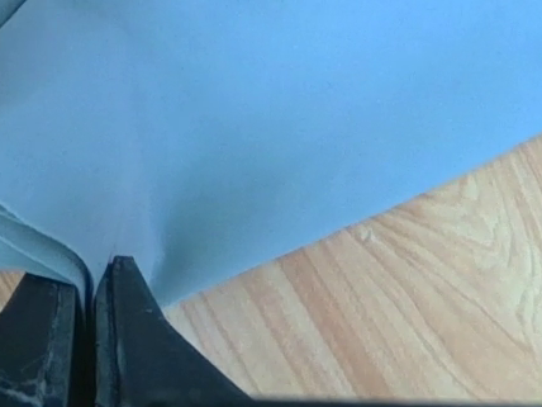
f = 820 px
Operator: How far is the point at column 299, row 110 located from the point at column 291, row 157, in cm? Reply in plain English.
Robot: Around 1.1 centimetres, point to point.
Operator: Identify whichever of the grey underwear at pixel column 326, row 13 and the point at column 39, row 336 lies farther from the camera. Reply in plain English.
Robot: My answer is the grey underwear at pixel column 326, row 13.
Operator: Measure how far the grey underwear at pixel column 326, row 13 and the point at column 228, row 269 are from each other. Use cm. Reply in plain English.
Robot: Best guess: 6.3 centimetres.
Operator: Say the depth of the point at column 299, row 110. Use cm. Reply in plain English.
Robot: Close to 19.2 centimetres.
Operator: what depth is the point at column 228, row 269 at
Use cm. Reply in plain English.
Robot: About 18.8 centimetres from the camera.
